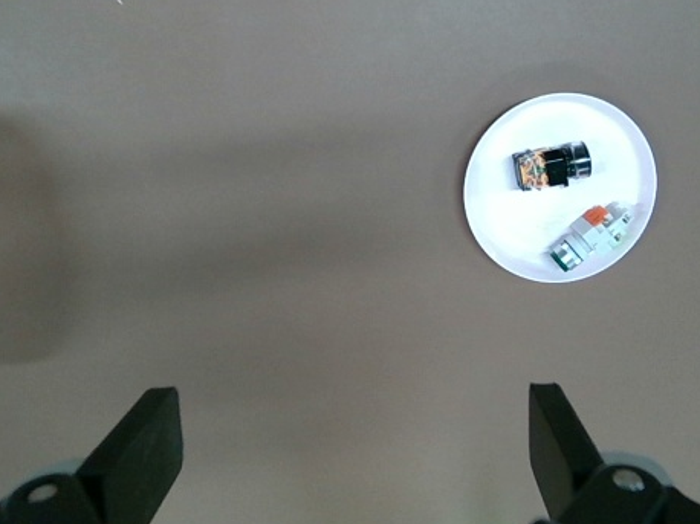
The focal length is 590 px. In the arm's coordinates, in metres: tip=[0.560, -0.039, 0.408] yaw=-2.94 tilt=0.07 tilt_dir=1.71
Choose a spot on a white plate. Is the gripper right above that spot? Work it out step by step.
White plate: pixel (517, 225)
Spot straight below the gripper: (379, 163)
Error right in the image ≈ 0.133 m
Error up in the image ≈ -0.062 m
Image right, in the arm's axes = (cos(yaw), sin(yaw)) = (cos(-2.94), sin(-2.94)) = (-0.980, -0.200)
Image up, in the arm's axes = (-sin(yaw), cos(yaw)) = (0.200, -0.980)
Move = error right * image right + error up * image up = 0.133 * (-0.980, -0.200) + (-0.062) * (0.200, -0.980) = (-0.143, 0.034) m
Goal = tip + move = (0.560, -0.039) + (-0.143, 0.034) = (0.417, -0.005) m
Distance to move = sqrt((-0.143)^2 + 0.034^2) = 0.147 m
Lined up (within 0.02 m)? 0.147 >= 0.02, so no
